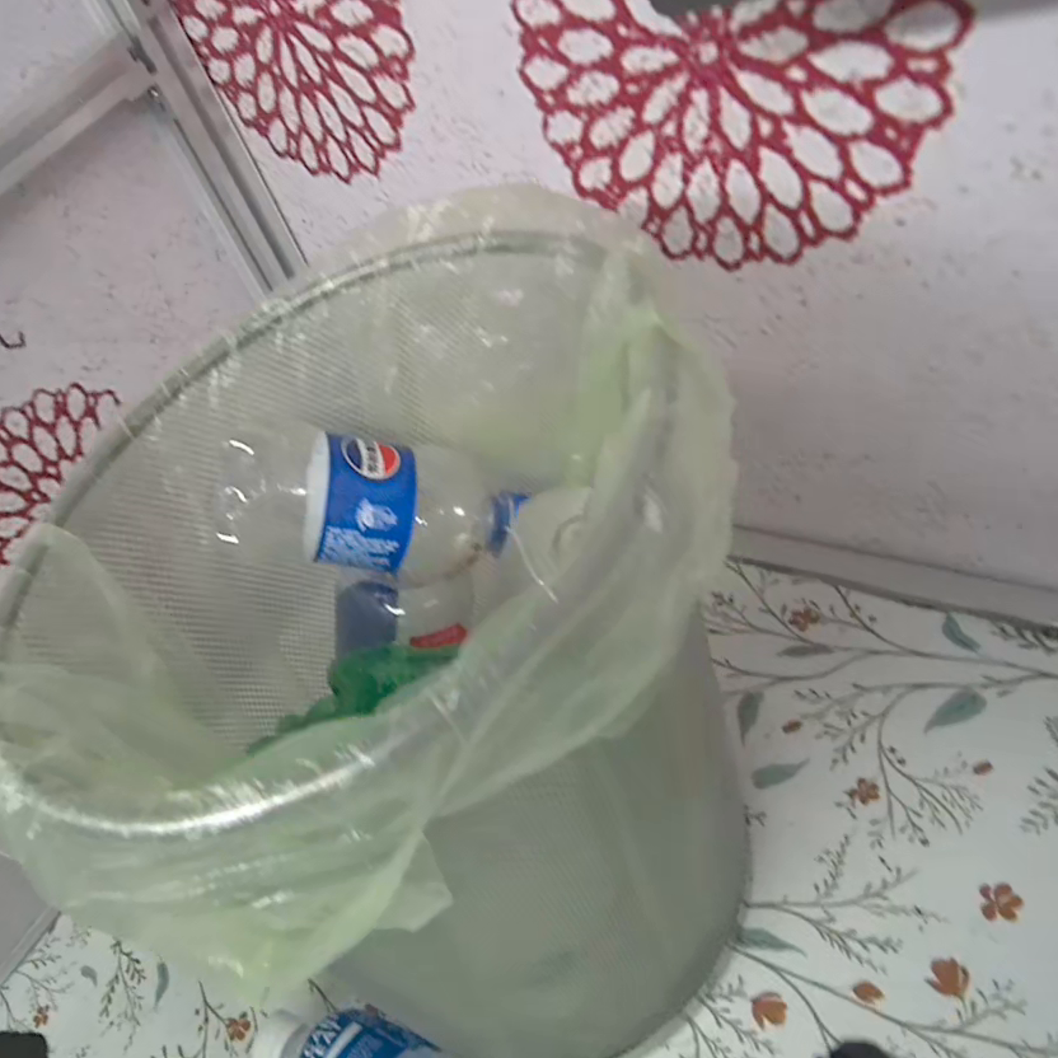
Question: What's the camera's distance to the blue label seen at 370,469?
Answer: Around 15.2 in.

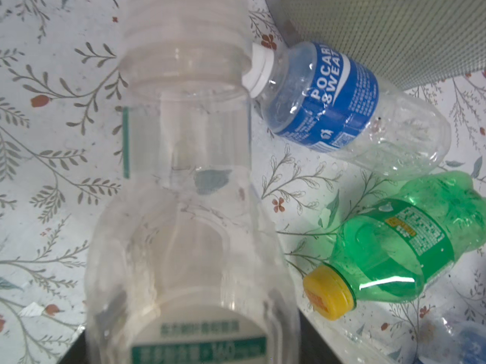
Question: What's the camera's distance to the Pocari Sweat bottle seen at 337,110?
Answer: Around 6.0 in.

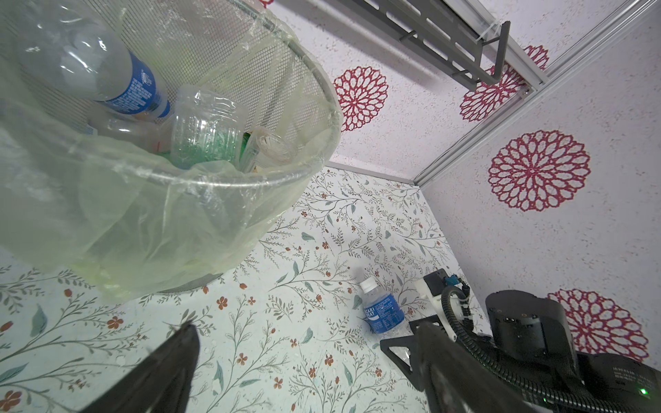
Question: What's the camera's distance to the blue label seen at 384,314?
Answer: Around 16.2 in.

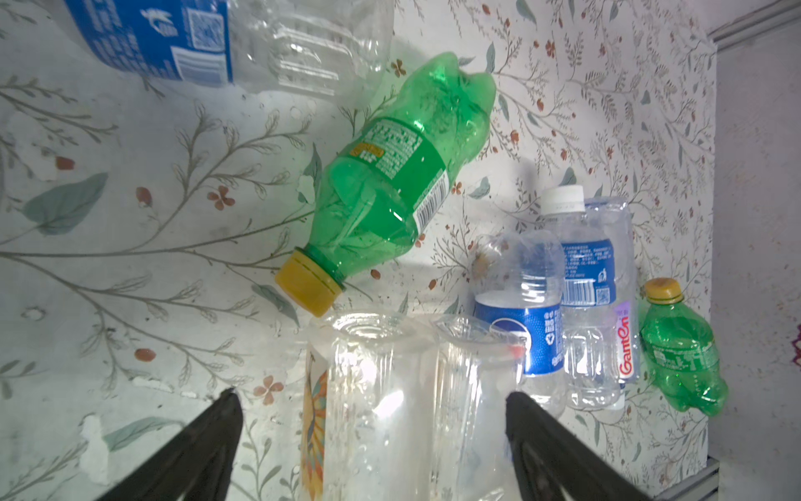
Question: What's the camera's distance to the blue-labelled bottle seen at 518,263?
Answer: Around 7.6 in.

